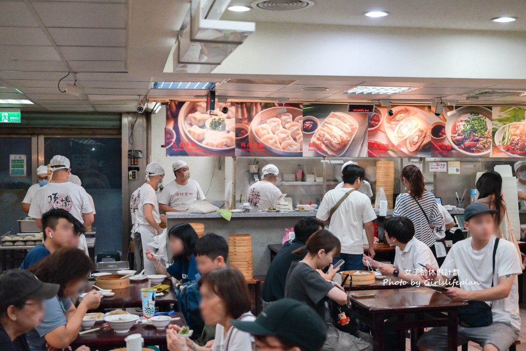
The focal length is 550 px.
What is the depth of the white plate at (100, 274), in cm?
489.8
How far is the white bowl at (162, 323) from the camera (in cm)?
329.9
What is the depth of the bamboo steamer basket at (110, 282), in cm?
452.0
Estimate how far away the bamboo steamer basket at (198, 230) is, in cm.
643.0
